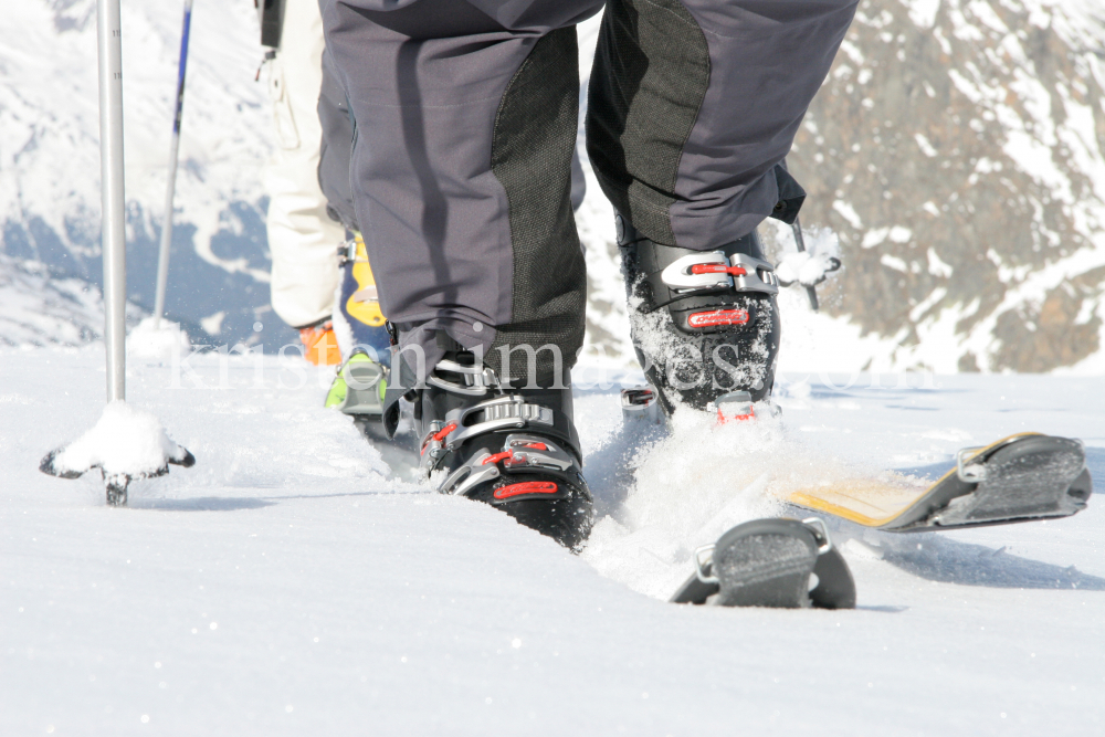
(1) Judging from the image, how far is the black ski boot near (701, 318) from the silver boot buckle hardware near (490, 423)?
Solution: Best guess: 20.5 cm.
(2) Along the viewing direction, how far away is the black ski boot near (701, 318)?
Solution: 100.2 cm.
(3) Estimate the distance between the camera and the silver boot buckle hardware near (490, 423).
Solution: Around 93.2 cm.
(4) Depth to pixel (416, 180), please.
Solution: Estimated at 93.0 cm.
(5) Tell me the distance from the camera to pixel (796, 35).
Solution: Roughly 91.5 cm from the viewpoint.
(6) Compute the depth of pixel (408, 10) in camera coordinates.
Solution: 88.1 cm.
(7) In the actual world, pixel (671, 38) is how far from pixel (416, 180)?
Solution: Estimated: 23.0 cm.
